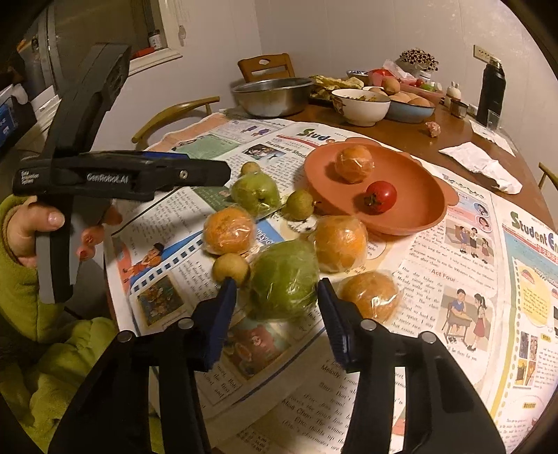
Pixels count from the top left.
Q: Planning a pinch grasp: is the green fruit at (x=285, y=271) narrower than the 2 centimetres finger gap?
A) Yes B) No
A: B) No
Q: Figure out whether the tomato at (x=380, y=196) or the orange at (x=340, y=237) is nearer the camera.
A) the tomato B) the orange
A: B) the orange
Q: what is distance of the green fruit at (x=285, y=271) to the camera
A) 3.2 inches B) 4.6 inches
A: B) 4.6 inches
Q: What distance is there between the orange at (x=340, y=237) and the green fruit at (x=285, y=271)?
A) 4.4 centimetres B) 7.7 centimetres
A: A) 4.4 centimetres
